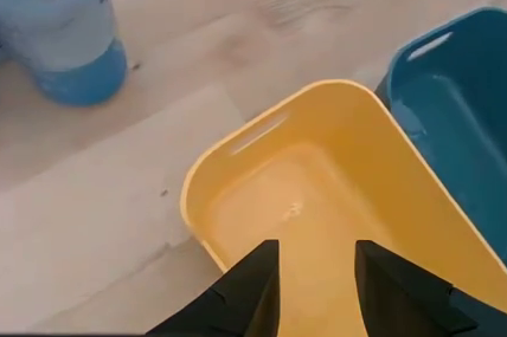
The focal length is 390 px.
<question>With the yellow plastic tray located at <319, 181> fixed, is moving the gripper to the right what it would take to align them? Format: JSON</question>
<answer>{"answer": true}</answer>
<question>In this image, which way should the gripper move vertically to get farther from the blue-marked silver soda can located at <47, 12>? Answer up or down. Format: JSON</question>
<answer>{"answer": "down"}</answer>
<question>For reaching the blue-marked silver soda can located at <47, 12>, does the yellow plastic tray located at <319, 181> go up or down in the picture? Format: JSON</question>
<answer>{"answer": "up"}</answer>
